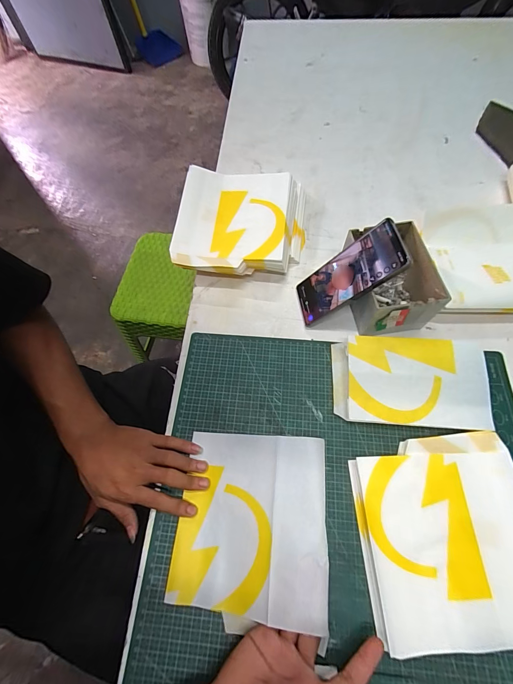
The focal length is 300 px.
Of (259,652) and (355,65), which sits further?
(355,65)

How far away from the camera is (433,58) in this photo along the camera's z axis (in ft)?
2.666

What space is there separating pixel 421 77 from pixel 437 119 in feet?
0.644

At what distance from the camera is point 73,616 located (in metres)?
0.408

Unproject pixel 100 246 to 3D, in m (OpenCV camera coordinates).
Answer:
(-0.802, -0.492, 1.553)

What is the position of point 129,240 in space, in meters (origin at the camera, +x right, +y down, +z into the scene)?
(-0.636, -0.509, 1.517)

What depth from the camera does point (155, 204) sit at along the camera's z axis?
1.729 meters

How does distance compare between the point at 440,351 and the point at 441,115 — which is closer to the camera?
the point at 440,351

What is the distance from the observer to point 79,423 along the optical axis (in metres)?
0.378

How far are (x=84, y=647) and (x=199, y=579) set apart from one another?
0.800ft

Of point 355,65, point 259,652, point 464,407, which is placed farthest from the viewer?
point 355,65

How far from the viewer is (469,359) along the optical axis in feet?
1.312

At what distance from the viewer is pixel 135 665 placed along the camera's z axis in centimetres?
29.8

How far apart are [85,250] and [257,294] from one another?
1.443 meters

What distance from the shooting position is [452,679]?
0.945ft

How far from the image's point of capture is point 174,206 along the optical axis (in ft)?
5.528

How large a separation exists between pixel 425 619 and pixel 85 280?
5.346 ft

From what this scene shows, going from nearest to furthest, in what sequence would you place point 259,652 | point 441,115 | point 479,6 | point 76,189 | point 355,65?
1. point 259,652
2. point 441,115
3. point 355,65
4. point 479,6
5. point 76,189

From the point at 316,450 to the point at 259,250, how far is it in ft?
0.970

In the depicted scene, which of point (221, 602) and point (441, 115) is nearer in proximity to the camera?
point (221, 602)

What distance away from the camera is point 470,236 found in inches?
18.61

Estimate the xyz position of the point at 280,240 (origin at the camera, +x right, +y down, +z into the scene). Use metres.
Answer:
(0.036, -0.157, 0.469)

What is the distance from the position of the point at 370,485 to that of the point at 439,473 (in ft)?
0.263
